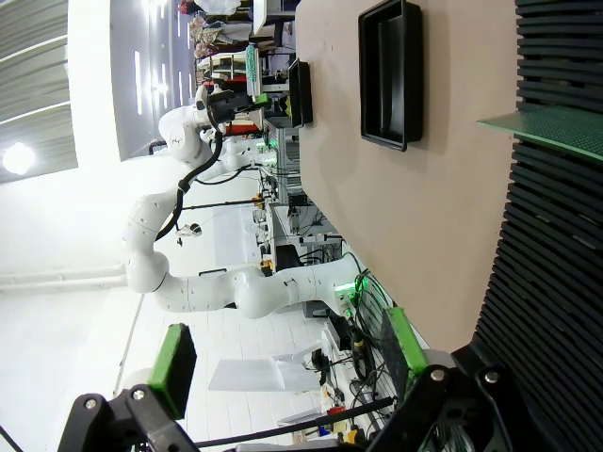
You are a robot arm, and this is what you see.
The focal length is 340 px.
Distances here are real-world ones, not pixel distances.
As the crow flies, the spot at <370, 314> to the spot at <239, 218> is 201 cm.
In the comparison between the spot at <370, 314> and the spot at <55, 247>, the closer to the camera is the spot at <370, 314>.
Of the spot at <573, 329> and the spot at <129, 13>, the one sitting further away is the spot at <129, 13>.
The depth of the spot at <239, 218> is 282 cm.
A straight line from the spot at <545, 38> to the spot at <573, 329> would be 20 cm long.
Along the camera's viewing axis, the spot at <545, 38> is 16 cm out.
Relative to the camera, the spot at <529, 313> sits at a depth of 21 cm.
